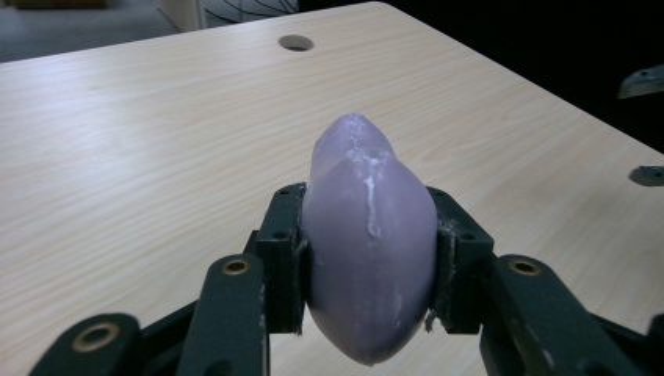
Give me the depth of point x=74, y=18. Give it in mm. 1858 mm
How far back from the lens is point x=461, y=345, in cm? 22.4 cm
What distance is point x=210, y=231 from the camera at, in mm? 256 mm
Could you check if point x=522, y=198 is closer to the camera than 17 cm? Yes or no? no
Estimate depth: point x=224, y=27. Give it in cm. 48.6 cm
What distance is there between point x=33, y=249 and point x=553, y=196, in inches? 17.2 in
